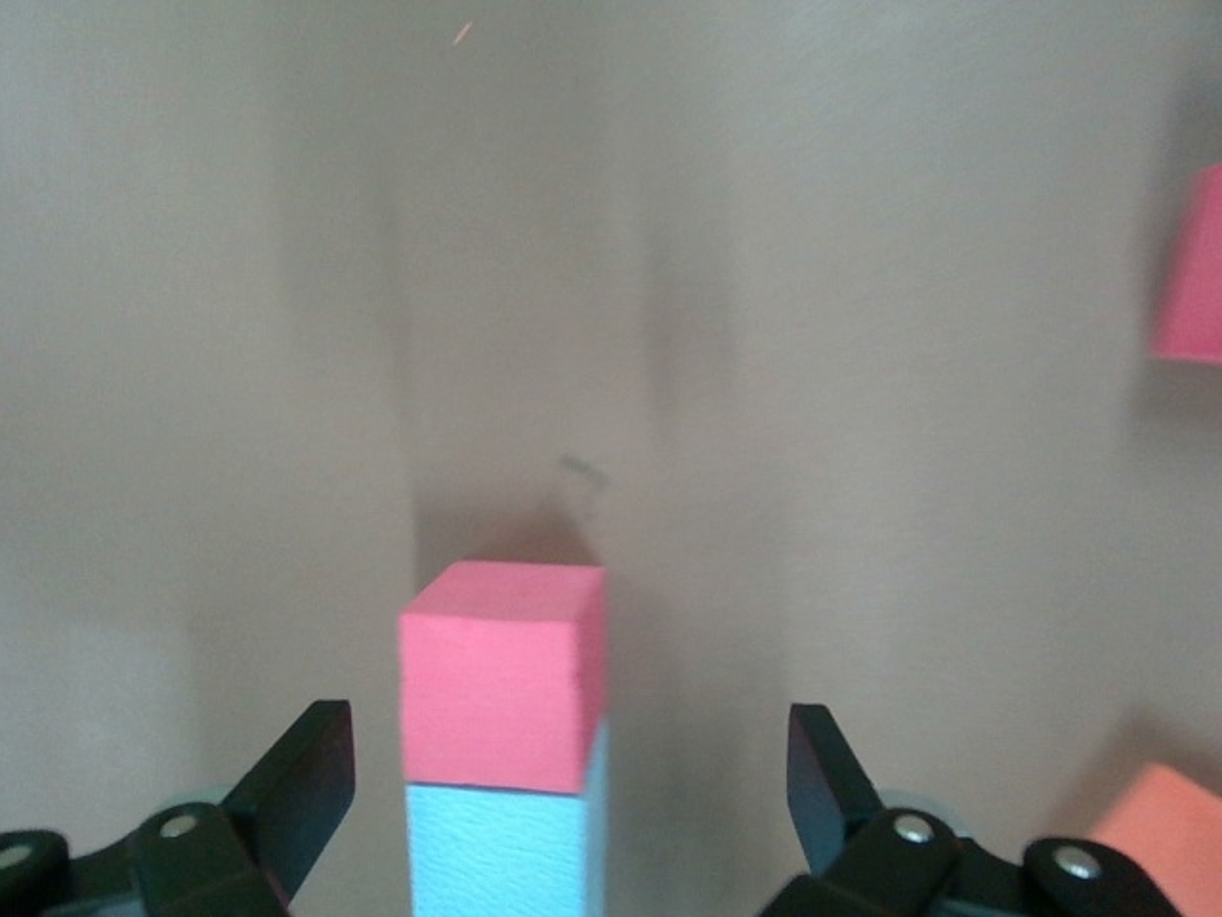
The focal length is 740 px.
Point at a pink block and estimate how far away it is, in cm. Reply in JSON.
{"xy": [503, 644], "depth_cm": 22.7}
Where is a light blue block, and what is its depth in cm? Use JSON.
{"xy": [489, 851], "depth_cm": 23.7}
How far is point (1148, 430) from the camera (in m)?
0.255
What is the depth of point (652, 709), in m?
0.293
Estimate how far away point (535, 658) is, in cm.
22.7
